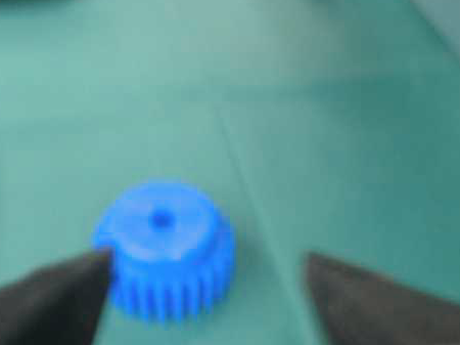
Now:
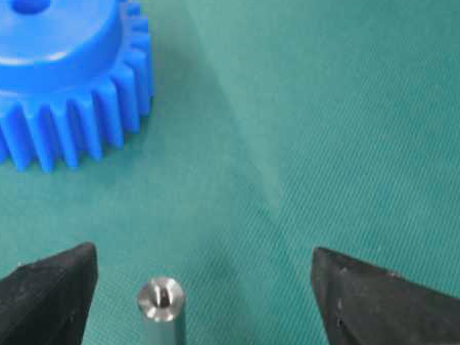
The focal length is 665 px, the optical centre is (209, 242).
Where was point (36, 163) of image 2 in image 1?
[157, 319]
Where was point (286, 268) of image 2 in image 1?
out of view
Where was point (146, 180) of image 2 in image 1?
[226, 332]
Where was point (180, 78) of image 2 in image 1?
[249, 262]
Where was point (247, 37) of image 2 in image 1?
[295, 236]
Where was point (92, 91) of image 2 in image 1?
[197, 275]
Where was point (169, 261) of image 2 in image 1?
out of view
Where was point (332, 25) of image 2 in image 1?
[353, 229]
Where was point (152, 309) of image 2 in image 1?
out of view
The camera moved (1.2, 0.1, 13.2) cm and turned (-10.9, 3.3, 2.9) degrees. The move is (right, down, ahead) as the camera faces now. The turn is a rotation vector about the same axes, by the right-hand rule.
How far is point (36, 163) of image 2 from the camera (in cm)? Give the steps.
Same point in image 1: (157, 319)
Lens distortion: small
With the camera's turn undone = (157, 319) rotated by (10.9, -3.3, -2.9) degrees = (119, 196)
Shift in x = 119 − 36 = 83 px
Pixels from centre = 119 − 209 = -90 px
Depth = (focal length × move right − pixels from centre × move ahead) ÷ shift = (665 × 1.2 − (-90) × 13.2) ÷ 83 = (798 − (-1188)) ÷ 83 = 1986 ÷ 83 = 23.9 cm
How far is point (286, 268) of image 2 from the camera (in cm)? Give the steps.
Same point in image 1: out of view, so can't triangulate
Depth ≈ 22.4 cm
